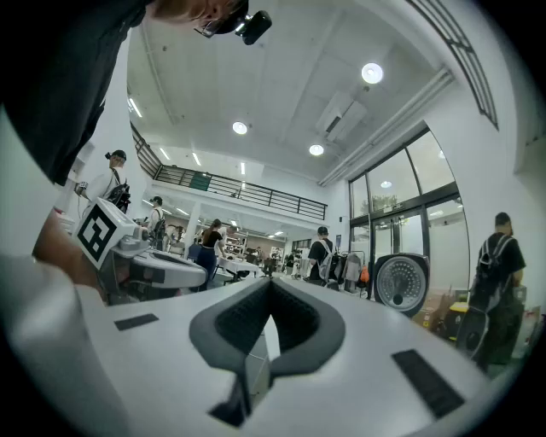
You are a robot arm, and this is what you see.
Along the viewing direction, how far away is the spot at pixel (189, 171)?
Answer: It's about 472.9 cm away.
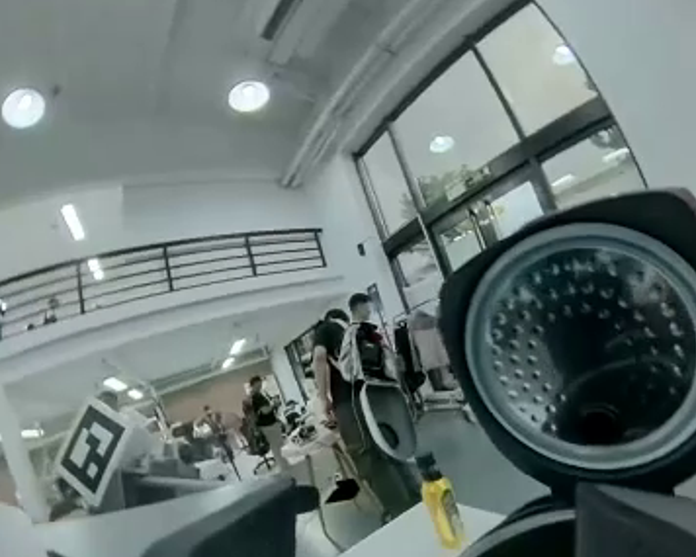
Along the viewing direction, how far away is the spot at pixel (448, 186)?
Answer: It's about 373.4 cm away.
